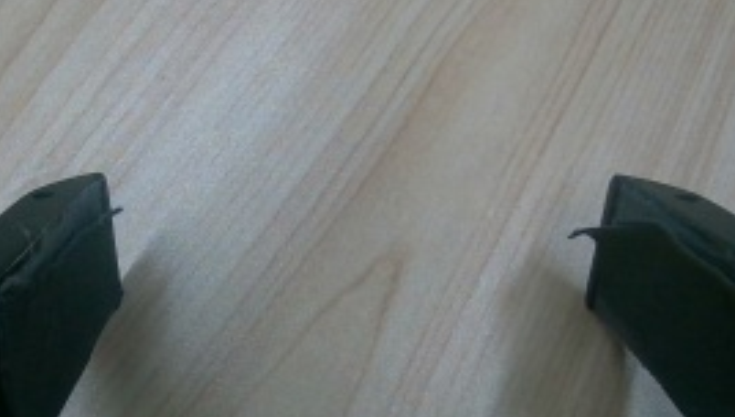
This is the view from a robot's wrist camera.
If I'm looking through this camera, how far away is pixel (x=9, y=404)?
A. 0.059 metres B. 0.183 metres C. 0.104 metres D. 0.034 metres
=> A
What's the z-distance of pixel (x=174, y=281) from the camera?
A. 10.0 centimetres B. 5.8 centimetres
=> A
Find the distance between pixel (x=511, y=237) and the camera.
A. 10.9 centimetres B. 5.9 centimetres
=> A
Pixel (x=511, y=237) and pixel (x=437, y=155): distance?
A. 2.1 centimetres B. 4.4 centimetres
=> A
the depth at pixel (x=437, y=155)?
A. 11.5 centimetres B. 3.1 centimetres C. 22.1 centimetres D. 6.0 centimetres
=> A
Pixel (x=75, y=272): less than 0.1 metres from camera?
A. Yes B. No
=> A
